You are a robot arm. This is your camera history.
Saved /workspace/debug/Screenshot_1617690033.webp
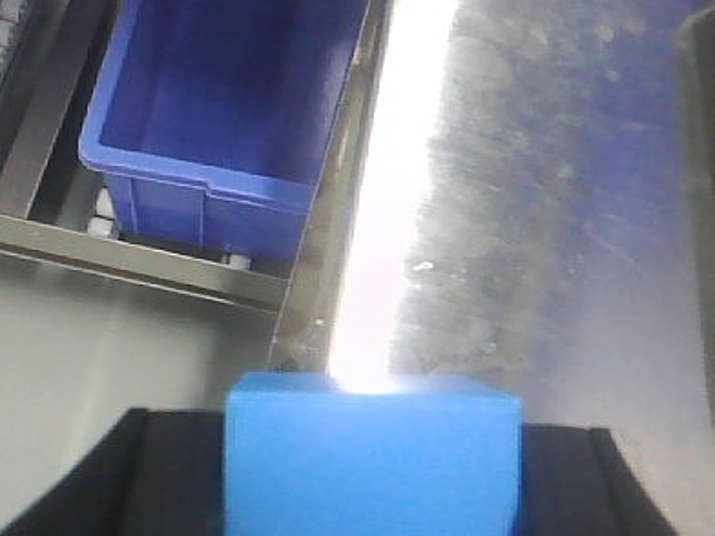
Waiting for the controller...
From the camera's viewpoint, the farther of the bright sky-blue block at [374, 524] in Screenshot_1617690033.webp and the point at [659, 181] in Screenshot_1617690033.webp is the point at [659, 181] in Screenshot_1617690033.webp.
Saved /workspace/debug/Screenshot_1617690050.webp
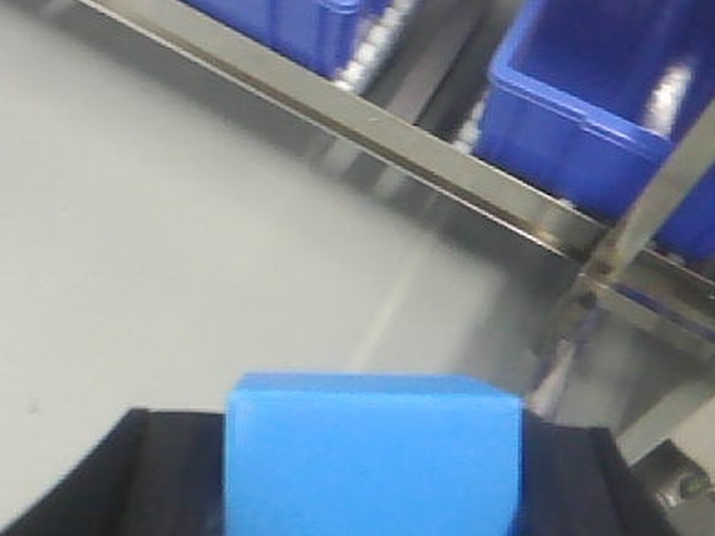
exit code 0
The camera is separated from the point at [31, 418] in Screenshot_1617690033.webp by 104.2 centimetres.
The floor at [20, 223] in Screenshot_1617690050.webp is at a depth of 119.9 centimetres.
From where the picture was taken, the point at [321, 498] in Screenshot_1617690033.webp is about 9.9 centimetres away.
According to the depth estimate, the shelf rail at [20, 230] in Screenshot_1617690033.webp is 90.9 centimetres from the camera.
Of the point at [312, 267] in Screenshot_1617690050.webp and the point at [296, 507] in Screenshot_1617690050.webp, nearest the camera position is the point at [296, 507] in Screenshot_1617690050.webp.
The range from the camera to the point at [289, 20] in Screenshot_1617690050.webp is 106.9 centimetres.
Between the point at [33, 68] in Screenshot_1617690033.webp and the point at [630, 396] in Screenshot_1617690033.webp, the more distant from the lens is the point at [33, 68] in Screenshot_1617690033.webp.
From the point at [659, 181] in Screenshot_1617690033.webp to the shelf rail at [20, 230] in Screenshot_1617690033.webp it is 73.2 centimetres.
